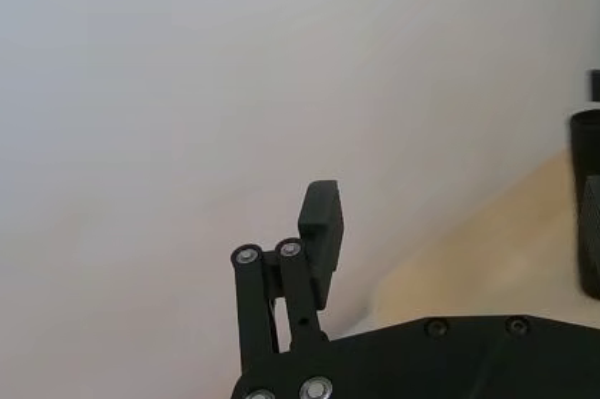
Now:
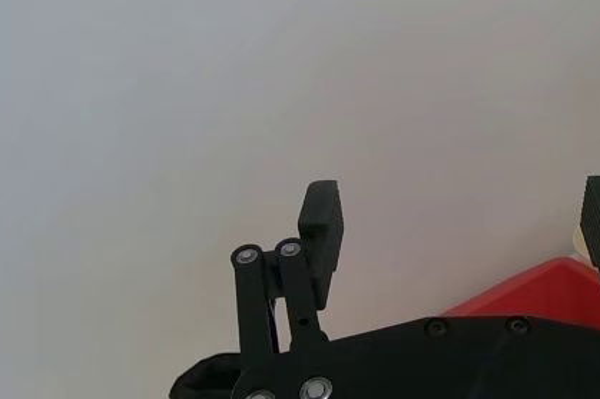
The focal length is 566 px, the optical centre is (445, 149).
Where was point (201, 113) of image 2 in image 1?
out of view
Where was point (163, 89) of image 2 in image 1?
out of view
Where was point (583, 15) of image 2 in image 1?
[370, 27]
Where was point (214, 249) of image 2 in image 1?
out of view
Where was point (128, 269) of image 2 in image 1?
out of view
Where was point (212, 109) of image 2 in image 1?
out of view
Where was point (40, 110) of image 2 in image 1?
out of view
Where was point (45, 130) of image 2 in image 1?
out of view
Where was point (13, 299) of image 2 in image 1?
out of view
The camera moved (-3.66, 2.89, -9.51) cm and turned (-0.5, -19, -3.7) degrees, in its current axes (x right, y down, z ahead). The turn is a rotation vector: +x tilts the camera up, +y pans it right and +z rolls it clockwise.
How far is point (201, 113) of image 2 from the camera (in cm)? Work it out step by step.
In image 1: out of view, so can't triangulate
Depth: about 39.7 cm
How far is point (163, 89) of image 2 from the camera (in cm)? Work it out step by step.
In image 1: out of view, so can't triangulate
Depth: about 37.9 cm
